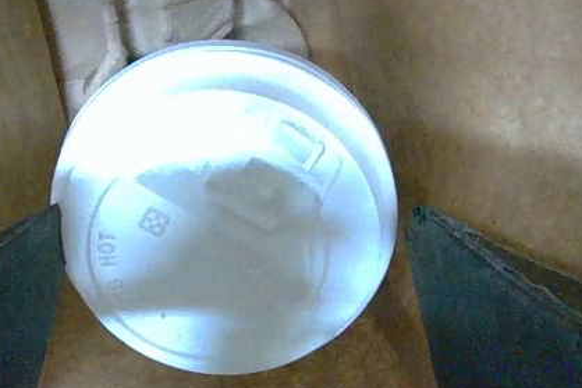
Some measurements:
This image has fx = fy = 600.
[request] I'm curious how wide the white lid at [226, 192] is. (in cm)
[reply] 7.5 centimeters.
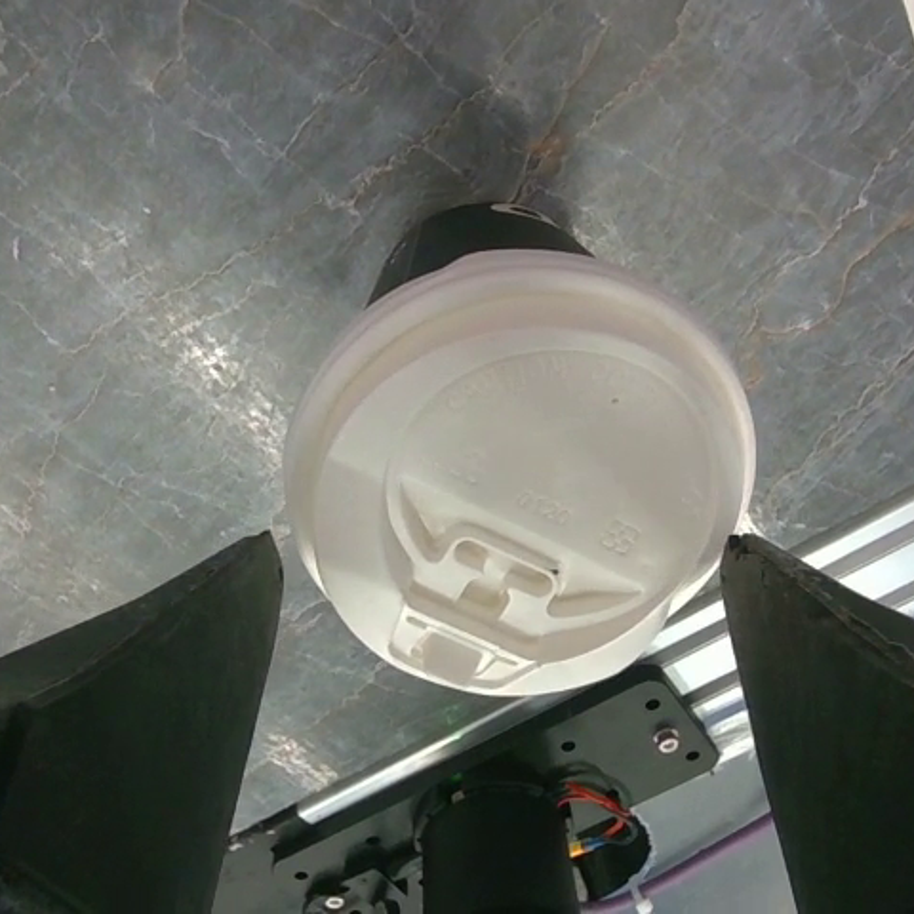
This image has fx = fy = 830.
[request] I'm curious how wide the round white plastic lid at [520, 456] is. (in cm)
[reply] 7.8 centimeters.
